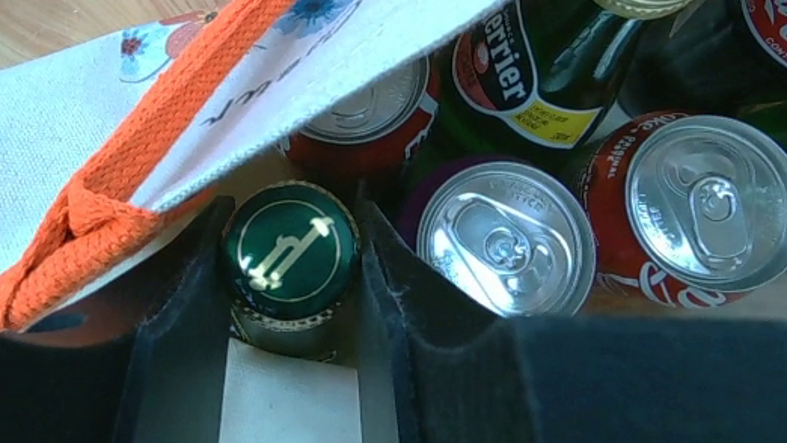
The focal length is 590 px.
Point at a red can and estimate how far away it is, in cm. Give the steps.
Location: (695, 202)
Edges: (672, 112), (717, 304)
Size in the image = √((717 - 672)² + (304 - 112)²) = 197 px
True size ≈ 6.1 cm
Depth = focal length · true size / size in the image = 590 · 6.1 / 197 = 18.3 cm
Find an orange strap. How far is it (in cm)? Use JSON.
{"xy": [92, 228], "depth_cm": 9.9}
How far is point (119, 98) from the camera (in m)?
0.18
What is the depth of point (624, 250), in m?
0.18
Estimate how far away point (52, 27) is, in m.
0.33
